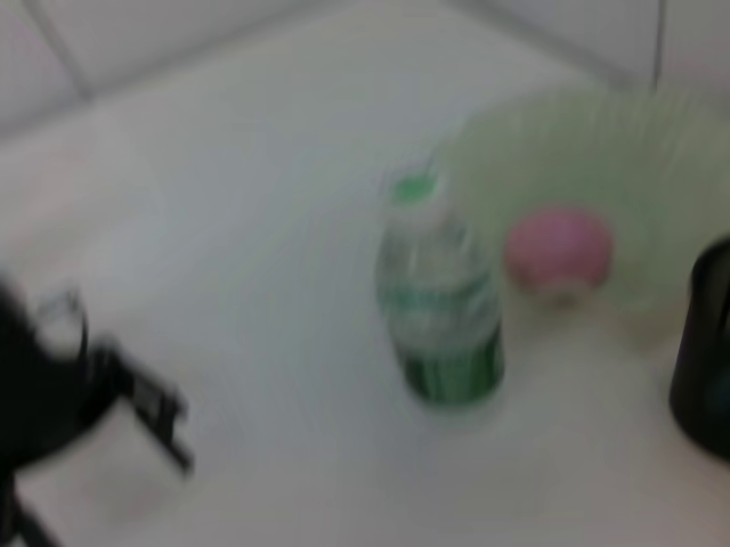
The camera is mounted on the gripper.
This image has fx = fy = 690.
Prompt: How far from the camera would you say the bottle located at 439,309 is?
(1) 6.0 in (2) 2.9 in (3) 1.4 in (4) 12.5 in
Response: 4

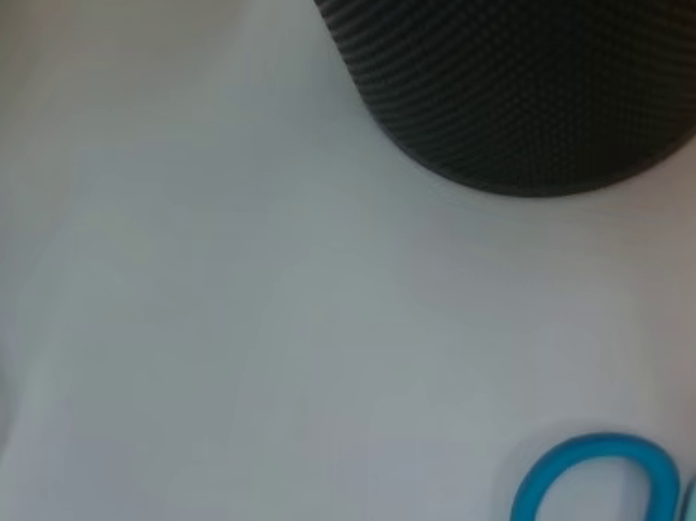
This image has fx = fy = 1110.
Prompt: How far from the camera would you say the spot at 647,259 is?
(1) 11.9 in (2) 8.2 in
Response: 2

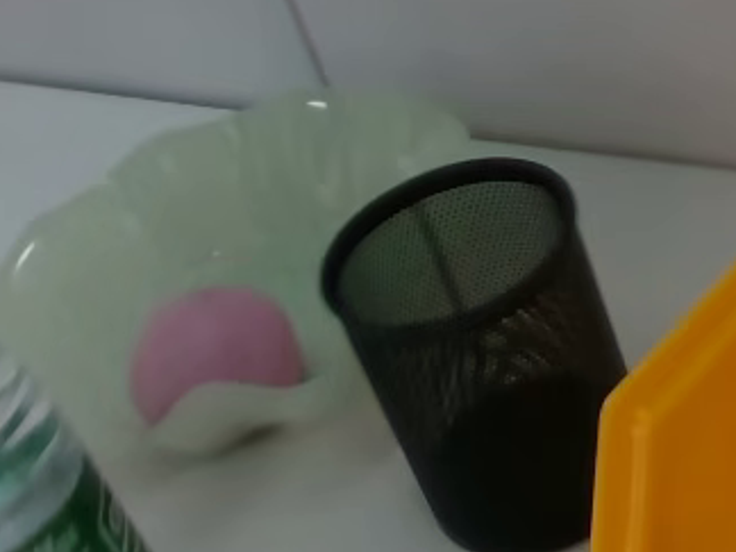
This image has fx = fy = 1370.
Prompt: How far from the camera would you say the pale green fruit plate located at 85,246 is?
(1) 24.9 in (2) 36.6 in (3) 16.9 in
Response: 1

